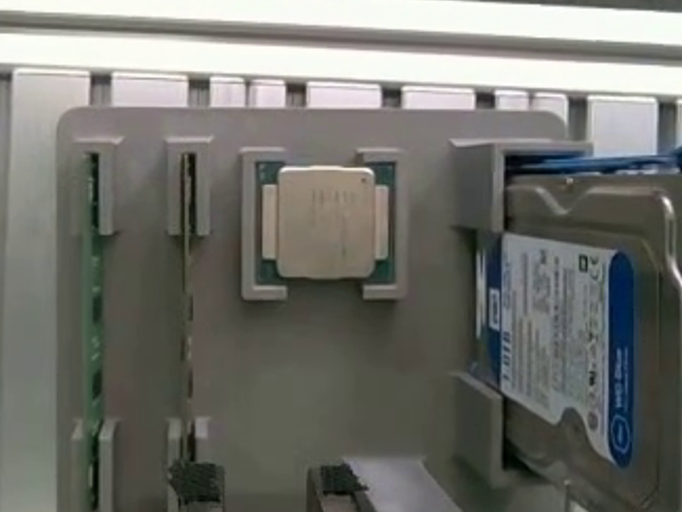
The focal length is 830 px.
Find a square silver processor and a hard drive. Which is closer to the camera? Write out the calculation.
Square silver processor: at (326, 212), depth ~ 31.9 cm
Hard drive: at (643, 393), depth ~ 21.5 cm
Comparison: 21.5 < 31.9
Closer to the camera: hard drive
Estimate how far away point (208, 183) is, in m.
0.309
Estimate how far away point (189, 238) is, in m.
0.309
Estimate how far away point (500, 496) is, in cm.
33.9
